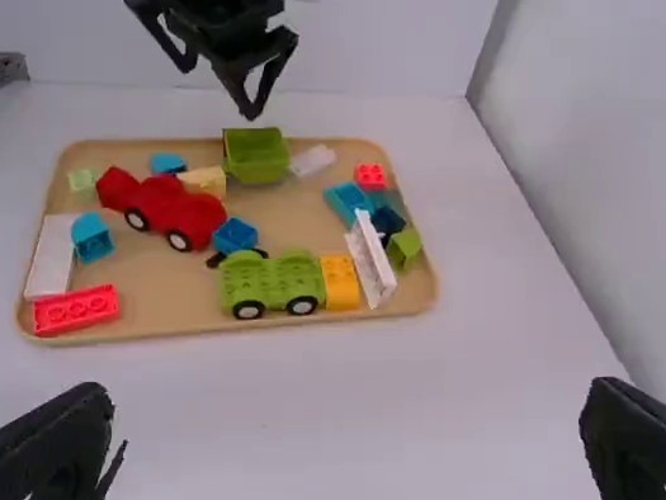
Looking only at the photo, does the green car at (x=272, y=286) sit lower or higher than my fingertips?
Higher.
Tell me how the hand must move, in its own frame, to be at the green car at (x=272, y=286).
Left: 70 mm; down: 174 mm; forward: 312 mm.
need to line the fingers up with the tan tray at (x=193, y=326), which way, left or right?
Left.
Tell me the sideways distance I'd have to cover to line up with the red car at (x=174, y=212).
Left: 170 mm.
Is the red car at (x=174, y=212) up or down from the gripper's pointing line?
Down.
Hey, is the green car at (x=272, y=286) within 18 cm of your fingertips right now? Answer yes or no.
No.
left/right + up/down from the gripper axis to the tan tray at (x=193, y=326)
Left: 135 mm; down: 195 mm.
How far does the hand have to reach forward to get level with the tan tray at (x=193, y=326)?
279 mm.
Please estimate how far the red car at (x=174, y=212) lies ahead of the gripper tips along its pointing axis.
369 mm.
